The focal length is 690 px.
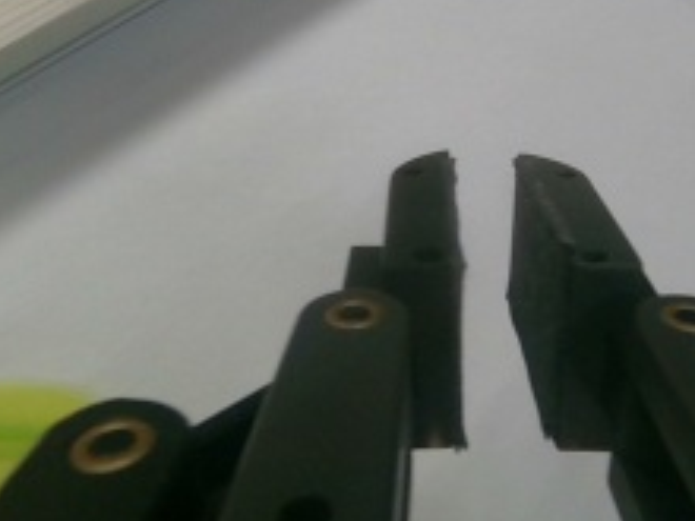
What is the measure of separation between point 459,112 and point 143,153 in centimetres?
9.4

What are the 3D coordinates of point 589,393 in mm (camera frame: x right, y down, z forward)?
(30, 17, 83)

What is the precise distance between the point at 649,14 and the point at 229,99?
148mm

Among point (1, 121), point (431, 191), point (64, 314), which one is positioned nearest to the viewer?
point (431, 191)

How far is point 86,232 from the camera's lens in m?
0.192

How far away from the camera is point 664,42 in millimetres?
221

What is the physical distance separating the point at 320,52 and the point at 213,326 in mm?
98

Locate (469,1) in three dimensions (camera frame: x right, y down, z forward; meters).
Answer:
(0.043, -0.091, 0.232)

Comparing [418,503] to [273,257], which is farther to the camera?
[273,257]

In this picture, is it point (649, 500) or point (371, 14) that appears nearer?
point (649, 500)

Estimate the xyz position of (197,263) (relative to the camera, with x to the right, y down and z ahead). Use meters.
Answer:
(-0.039, 0.001, 0.187)

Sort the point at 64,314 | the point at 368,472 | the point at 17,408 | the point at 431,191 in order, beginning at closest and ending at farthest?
1. the point at 368,472
2. the point at 431,191
3. the point at 17,408
4. the point at 64,314

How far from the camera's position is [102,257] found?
0.189 meters

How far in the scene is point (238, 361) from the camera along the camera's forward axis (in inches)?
6.82

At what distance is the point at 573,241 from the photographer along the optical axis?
84 mm

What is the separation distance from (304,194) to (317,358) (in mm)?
129

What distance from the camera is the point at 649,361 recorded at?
0.067m

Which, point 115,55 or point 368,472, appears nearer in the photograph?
point 368,472

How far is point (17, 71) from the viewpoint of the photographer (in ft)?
0.696

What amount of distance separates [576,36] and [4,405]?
0.196 metres

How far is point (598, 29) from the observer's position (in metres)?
0.224

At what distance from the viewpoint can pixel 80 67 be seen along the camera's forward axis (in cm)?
22.0

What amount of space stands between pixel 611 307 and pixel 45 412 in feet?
0.399
